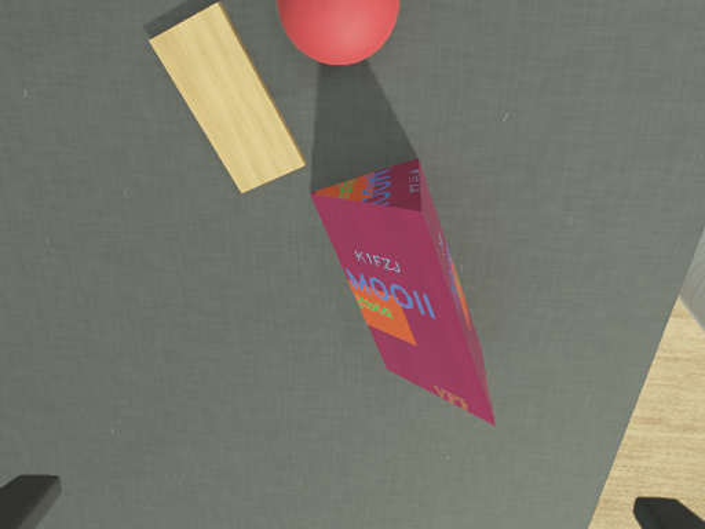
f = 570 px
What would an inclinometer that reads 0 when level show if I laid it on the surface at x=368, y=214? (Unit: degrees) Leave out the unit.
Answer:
47
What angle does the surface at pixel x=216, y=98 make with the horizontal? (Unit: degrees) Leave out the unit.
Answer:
0
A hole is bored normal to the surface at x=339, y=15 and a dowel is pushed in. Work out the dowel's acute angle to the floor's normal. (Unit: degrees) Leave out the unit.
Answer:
9
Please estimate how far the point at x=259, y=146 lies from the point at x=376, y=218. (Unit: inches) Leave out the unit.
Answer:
2.3
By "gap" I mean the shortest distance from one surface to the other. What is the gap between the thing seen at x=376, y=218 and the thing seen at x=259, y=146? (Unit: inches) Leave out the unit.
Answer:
0.5
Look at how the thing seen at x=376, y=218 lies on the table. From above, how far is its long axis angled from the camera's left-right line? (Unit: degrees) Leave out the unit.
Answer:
69
